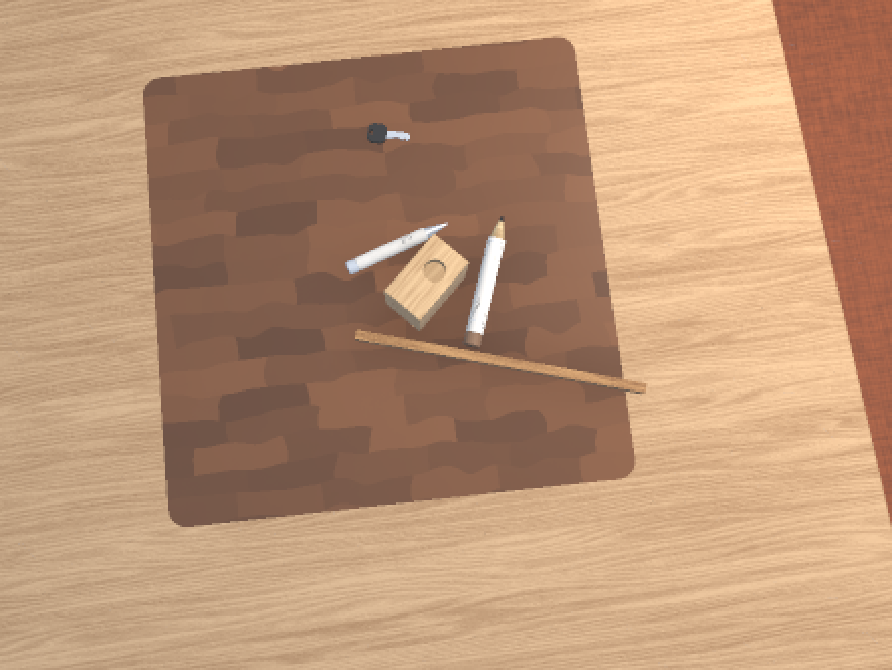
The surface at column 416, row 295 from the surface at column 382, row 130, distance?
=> 181 mm
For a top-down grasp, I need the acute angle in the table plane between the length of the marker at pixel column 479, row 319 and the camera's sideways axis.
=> 76°
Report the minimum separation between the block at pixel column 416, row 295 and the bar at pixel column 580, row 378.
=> 11 mm
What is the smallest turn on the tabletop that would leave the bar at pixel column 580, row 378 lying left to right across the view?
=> 10°
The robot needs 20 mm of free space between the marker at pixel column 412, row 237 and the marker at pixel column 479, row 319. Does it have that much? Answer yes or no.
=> Yes
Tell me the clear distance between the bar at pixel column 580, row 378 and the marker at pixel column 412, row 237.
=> 51 mm
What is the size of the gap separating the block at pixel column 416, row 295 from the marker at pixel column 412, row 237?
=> 9 mm
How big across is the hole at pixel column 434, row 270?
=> 19 mm
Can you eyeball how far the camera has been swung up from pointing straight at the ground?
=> 8°
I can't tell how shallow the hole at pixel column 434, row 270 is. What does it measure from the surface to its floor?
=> 11 mm
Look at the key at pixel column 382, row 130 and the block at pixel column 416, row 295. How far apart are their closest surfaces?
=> 106 mm
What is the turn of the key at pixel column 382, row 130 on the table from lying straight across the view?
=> 7°
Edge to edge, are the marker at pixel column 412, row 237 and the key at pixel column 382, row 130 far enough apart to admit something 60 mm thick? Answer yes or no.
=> Yes
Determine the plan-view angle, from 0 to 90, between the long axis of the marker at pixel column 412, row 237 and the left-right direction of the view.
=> 25°
